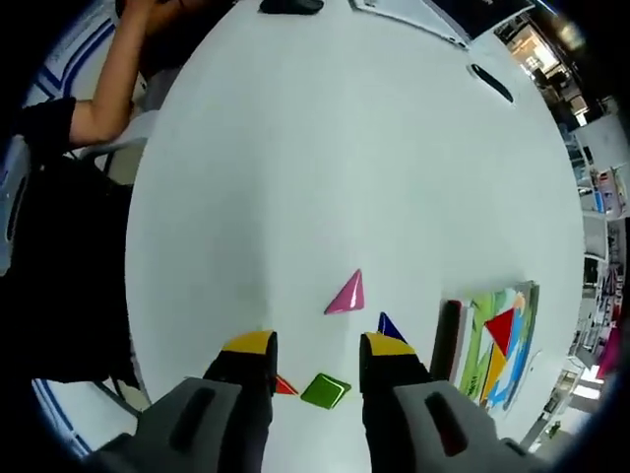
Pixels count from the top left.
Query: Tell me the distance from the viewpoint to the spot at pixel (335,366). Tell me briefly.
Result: About 13.8 cm from the camera.
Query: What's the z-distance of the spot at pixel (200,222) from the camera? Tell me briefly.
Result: That's 13.7 cm.
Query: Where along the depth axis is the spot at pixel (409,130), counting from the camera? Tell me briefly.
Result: Somewhere near 16.3 cm.
